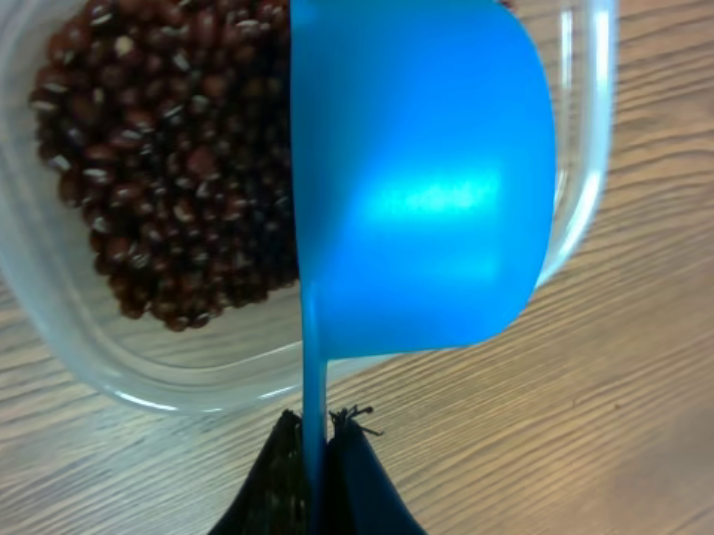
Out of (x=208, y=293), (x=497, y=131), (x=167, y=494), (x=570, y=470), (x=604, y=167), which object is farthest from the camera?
(x=570, y=470)

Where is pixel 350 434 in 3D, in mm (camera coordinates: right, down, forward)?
(-1, 28, 80)

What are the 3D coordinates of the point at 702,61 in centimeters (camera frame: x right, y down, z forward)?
(17.4, -10.4, 25.0)

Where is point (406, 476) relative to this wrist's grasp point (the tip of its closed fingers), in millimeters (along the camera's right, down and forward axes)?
(33, 84, 180)

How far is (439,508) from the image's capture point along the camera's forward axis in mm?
297

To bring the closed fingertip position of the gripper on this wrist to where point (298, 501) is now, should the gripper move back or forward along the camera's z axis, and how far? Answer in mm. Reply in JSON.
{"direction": "back", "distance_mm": 34}

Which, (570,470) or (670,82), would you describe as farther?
(570,470)

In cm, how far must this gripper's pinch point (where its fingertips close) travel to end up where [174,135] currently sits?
8.6

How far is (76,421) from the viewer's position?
185mm

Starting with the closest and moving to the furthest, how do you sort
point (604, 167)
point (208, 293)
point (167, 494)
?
point (208, 293) → point (167, 494) → point (604, 167)

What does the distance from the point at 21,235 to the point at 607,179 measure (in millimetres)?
257

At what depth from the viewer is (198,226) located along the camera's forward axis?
0.137 m

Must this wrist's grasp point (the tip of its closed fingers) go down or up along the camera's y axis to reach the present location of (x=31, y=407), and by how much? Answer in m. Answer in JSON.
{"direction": "down", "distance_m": 0.019}

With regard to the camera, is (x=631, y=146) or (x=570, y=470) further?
(x=570, y=470)

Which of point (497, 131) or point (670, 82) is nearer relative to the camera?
point (497, 131)

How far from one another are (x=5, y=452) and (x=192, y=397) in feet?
0.236

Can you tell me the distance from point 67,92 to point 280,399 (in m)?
0.155

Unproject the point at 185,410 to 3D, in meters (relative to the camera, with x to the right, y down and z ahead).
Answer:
(-0.074, 0.062, 0.203)

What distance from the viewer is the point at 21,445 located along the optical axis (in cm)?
17.9

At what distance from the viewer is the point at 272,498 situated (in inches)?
2.38

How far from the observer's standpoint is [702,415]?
1.259 feet

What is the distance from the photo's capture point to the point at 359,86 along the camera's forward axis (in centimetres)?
8.9

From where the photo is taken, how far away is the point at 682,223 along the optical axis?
290 mm

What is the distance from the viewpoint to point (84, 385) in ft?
0.595

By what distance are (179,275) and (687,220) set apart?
29.1 cm

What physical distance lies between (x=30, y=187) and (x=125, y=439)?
137 millimetres

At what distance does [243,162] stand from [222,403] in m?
0.117
